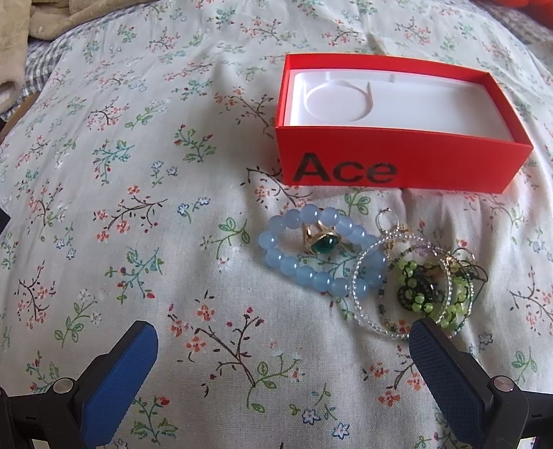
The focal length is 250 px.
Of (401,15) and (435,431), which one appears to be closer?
(435,431)

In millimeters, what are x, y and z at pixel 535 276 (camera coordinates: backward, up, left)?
(-150, -36, -187)

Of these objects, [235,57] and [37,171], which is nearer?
[37,171]

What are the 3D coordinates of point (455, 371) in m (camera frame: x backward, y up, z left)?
(-0.068, -0.043, -0.053)

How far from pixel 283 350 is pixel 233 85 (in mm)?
243

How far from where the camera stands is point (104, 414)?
0.060 m

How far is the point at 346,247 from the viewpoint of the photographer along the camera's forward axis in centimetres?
18.4

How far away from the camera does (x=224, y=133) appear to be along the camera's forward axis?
9.36 inches

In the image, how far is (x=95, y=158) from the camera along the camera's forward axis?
239mm

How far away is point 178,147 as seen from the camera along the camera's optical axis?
23.6 cm

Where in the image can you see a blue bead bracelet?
(288,266)

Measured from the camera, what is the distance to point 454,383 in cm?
6.6

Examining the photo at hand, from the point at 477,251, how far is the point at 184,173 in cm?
22.1

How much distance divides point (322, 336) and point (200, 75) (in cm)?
28.8

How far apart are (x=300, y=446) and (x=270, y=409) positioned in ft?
0.087

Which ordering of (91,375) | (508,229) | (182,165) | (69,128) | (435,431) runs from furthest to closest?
1. (69,128)
2. (182,165)
3. (508,229)
4. (435,431)
5. (91,375)

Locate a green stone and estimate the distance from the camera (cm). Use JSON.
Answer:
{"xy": [321, 242], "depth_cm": 17.6}

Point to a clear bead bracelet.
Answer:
(364,314)

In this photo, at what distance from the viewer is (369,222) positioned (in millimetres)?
191

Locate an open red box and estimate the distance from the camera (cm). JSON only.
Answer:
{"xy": [400, 162], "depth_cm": 17.8}

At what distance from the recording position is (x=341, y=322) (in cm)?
15.8
